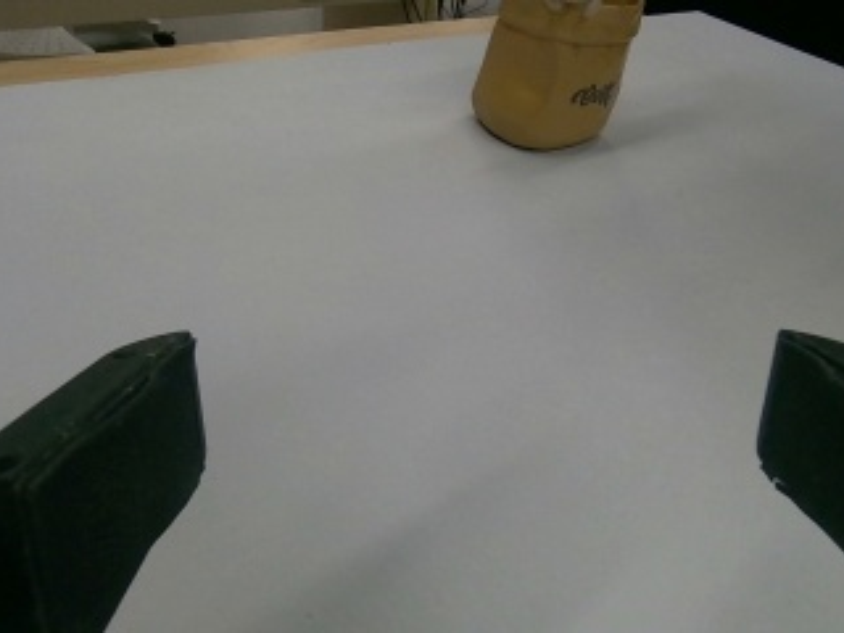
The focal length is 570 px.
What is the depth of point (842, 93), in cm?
47.3
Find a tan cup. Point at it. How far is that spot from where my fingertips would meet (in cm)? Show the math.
Where the fingertips would meet: at (468, 354), depth: about 11.4 cm
Tan cup: at (555, 72), depth: about 29.8 cm
Forward = object depth - fingertip depth = 29.8 - 11.4 = 18.4 cm
Right of the fingertips: about 6.1 cm
Down from the fingertips: about -13.5 cm
Straight-line distance = sqrt(forward^2 + right^2 + down^2) = sqrt(18.4^2 + 6.1^2 + (-13.5)^2) = 23.6 cm
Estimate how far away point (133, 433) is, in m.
0.071
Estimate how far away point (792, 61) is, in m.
0.525
